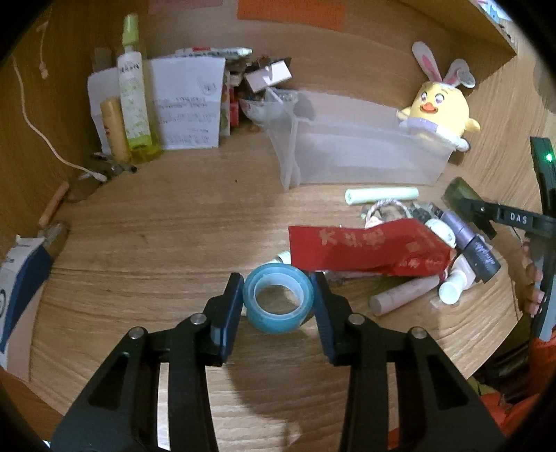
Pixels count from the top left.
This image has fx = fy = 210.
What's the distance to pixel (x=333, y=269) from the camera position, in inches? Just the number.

5.2

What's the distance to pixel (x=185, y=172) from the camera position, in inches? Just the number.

9.3

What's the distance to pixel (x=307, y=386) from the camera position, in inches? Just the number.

3.8

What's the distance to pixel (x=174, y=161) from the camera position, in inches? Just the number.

10.1

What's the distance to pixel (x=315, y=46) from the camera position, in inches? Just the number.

12.2

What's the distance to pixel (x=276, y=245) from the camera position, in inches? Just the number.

6.7

